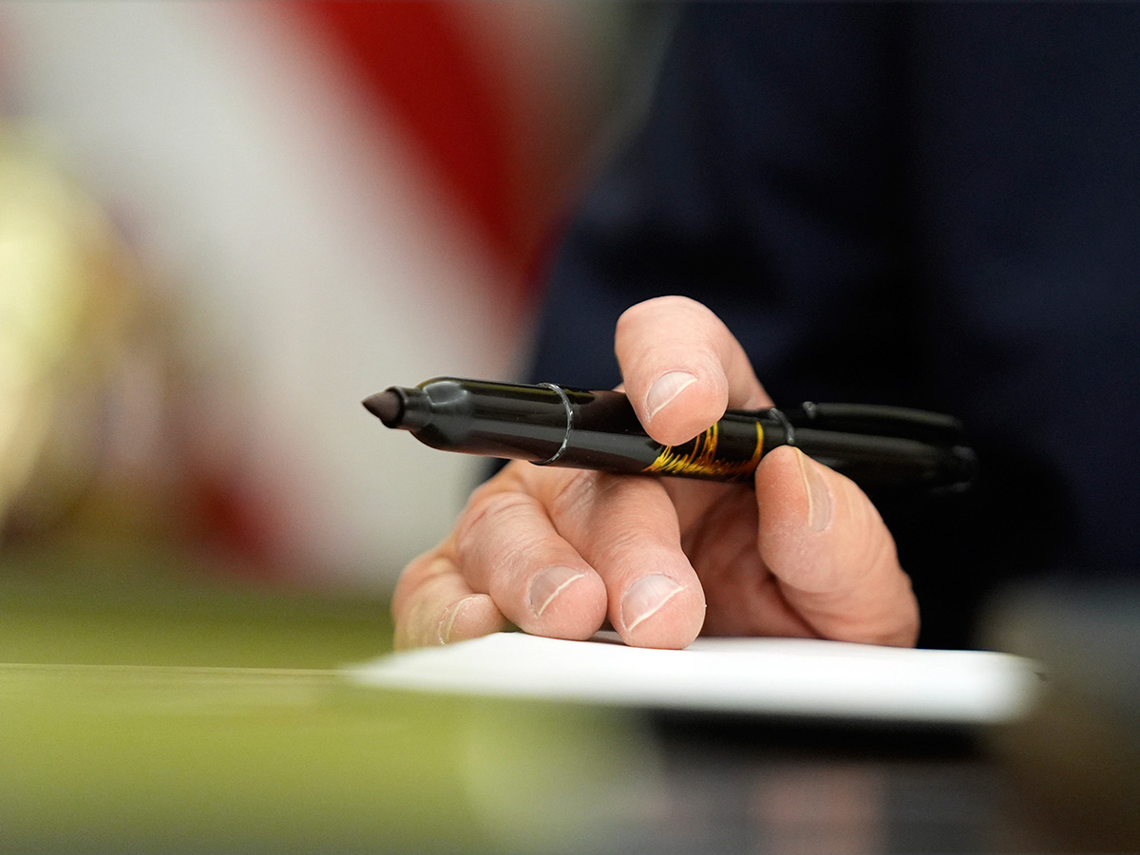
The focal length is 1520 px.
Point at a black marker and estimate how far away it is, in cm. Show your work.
Location: (706, 455)
Opposite edges: (364, 405), (970, 455)
Apparent size = sqrt((970 - 364)**2 + (455 - 405)**2) = 608 px
True size ~ 13.0 cm
Depth = focal length * true size / apparent size = 1520 * 13.0 / 608 = 32.5 cm
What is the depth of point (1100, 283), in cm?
37.6
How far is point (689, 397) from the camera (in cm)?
31.5
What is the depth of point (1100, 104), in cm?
37.9
